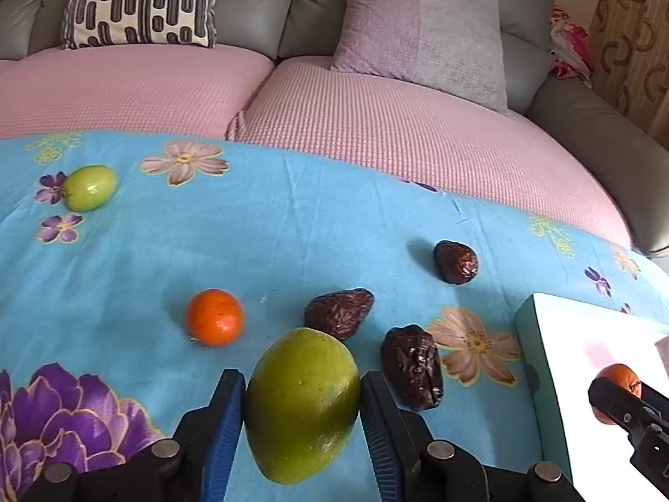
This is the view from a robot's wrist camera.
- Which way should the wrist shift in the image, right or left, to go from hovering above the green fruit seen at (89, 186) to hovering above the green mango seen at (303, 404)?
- Right
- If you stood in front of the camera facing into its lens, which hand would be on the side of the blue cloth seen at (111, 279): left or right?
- Right
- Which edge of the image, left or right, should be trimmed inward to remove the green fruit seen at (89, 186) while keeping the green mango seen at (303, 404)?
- Left
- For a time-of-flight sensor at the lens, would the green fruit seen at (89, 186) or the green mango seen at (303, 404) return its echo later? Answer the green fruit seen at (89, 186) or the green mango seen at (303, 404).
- The green fruit
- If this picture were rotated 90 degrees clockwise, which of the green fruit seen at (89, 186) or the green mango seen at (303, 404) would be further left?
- The green mango
